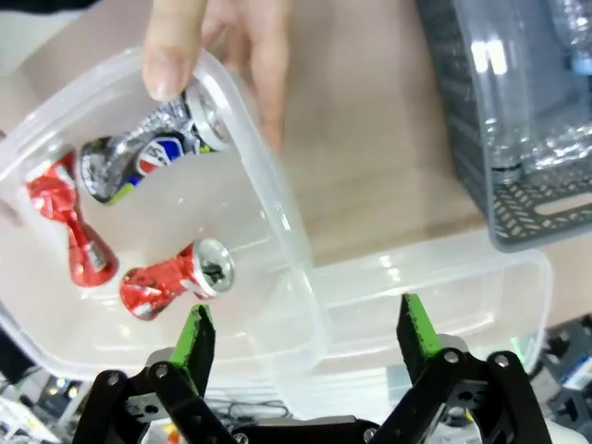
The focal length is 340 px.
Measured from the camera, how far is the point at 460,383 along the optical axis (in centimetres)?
8.4

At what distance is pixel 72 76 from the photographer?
320mm

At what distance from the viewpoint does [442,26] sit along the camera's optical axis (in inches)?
8.39

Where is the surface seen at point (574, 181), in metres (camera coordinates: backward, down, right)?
(-0.275, -0.051, 0.305)

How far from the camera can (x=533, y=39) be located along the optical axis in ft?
0.826

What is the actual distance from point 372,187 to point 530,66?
0.230 m

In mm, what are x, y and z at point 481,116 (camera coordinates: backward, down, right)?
(-199, -78, 128)

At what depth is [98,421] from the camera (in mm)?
71

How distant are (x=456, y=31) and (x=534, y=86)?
0.175 m

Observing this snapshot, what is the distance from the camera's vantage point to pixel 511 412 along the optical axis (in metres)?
0.067

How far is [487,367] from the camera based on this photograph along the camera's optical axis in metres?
0.087

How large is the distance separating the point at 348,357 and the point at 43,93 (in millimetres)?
576

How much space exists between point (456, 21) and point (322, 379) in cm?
50.5

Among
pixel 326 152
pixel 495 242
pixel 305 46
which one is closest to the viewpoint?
pixel 495 242

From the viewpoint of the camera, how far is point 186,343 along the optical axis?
0.115 metres

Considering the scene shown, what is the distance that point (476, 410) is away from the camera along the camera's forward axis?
8.6 cm

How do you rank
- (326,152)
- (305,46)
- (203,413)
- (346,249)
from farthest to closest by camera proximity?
(346,249)
(326,152)
(305,46)
(203,413)

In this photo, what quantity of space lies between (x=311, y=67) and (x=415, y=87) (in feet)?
0.346

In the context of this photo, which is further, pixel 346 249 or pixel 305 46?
pixel 346 249

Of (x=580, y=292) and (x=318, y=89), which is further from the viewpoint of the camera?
(x=580, y=292)

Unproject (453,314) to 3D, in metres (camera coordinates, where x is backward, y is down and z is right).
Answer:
(-0.419, 0.119, 0.217)

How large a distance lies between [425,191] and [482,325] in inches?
9.22
